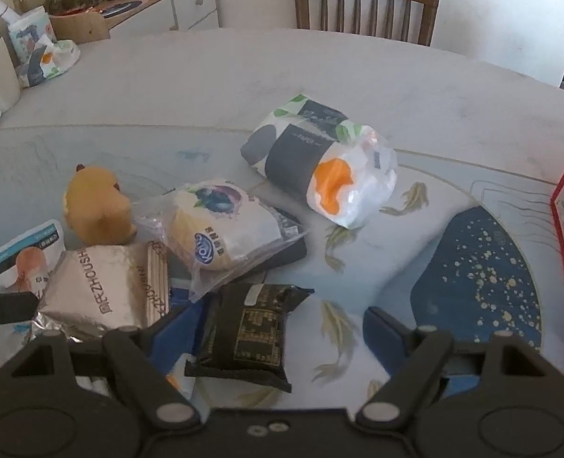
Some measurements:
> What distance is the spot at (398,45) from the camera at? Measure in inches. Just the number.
18.2
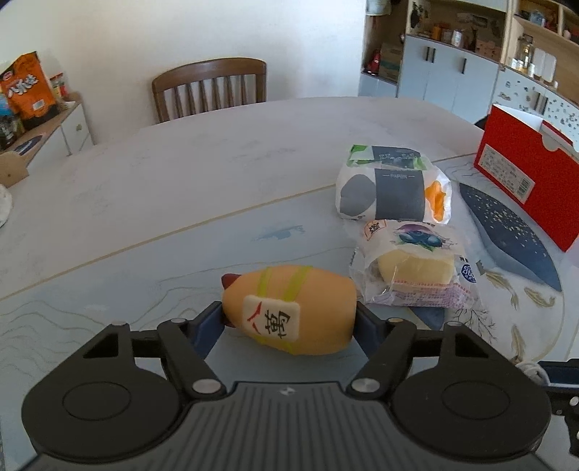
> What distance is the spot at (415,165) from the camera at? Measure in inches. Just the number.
8.6
